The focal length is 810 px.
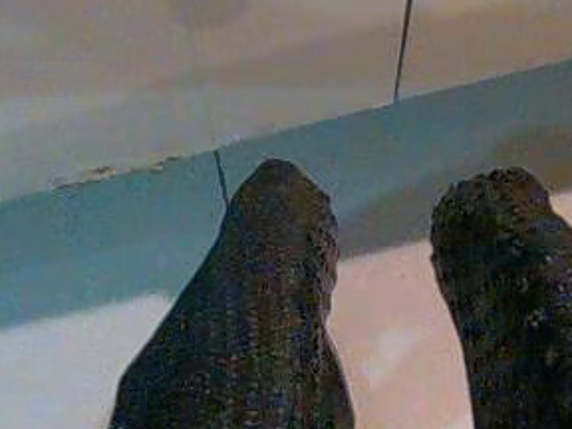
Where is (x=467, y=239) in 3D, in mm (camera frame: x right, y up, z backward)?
(21, -3, -93)

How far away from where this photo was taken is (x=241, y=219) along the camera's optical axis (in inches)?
3.41

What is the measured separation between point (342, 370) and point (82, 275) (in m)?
0.224

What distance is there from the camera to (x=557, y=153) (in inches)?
25.21

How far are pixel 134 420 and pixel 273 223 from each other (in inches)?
1.01

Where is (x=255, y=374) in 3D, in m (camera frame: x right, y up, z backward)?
(-0.002, -0.013, -0.066)

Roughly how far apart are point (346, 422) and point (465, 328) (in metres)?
0.549

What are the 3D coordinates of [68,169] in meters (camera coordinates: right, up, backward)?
(-0.144, 0.031, -0.532)

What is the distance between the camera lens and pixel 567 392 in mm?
65

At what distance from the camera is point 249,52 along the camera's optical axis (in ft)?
1.271

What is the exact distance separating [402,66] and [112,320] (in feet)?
1.078

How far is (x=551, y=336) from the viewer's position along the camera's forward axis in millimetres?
69

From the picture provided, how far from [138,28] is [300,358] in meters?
0.281

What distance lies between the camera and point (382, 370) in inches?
24.74

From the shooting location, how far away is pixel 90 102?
0.406 metres

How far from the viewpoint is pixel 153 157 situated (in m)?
0.545

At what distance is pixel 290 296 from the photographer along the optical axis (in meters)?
0.073
